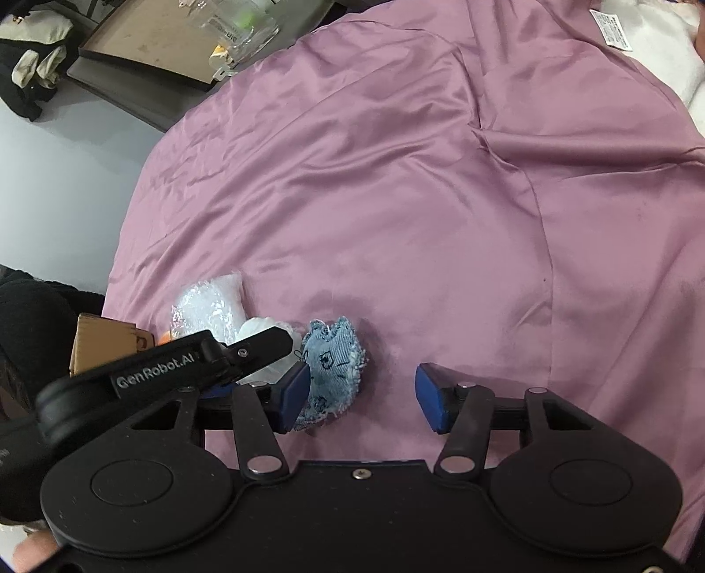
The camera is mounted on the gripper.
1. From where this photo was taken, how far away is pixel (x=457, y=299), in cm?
About 15.4 centimetres.
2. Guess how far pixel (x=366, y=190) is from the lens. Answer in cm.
About 20.6 centimetres.
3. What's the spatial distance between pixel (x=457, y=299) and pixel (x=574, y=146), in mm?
About 98 millimetres.
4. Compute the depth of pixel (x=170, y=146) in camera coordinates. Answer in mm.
About 488 millimetres.
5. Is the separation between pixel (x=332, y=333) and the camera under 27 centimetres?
Yes.
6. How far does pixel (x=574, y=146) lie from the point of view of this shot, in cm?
About 12.3 centimetres.
